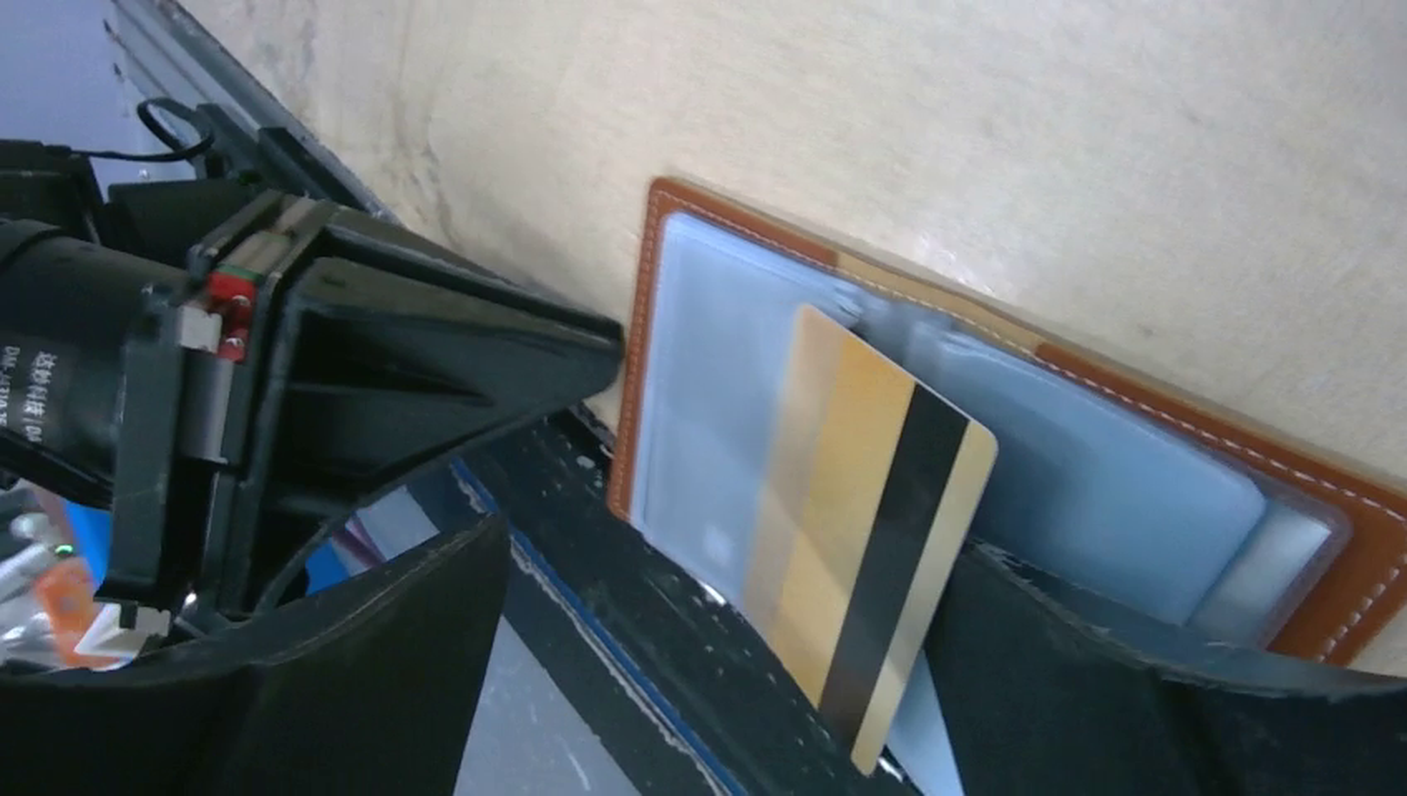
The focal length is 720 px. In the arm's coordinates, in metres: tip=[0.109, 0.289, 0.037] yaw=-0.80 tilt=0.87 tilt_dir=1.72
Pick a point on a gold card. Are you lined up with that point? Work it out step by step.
Gold card: at (863, 531)
Spot straight below the gripper: (775, 499)
Gap right in the picture: about 0.028 m
Gap up in the picture: about 0.005 m, after correcting for the viewing angle (in raw pixels, the point is below the landing spot)
Picture right, in the arm's axes = (cos(yaw), sin(yaw)) = (cos(-0.80), sin(-0.80)) = (0.697, -0.717)
Picture up, in the arm's axes = (-sin(yaw), cos(yaw)) = (0.717, 0.697)
Move = gap right * picture right + gap up * picture up = 0.028 * (0.697, -0.717) + 0.005 * (0.717, 0.697) = (0.023, -0.017) m
Target = tip + move = (0.109, 0.289) + (0.023, -0.017) = (0.132, 0.272) m
Distance to move = sqrt(0.023^2 + (-0.017)^2) = 0.029 m
Lined up (within 0.02 m)? 0.029 >= 0.02, so no
